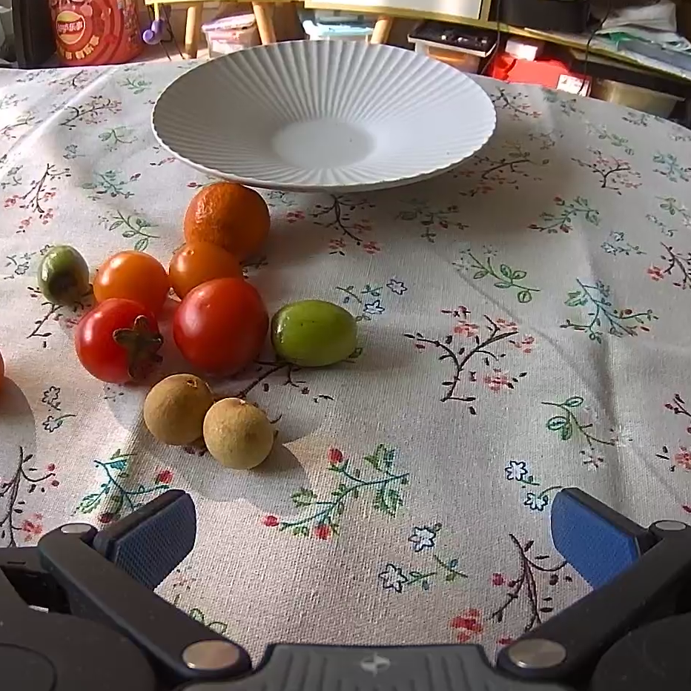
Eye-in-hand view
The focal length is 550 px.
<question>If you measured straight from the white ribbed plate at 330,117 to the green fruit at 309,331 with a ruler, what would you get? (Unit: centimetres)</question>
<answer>21.1 centimetres.</answer>
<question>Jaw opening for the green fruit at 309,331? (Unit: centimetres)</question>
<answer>3.3 centimetres.</answer>
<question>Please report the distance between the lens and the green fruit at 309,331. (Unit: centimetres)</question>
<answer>21.0 centimetres.</answer>
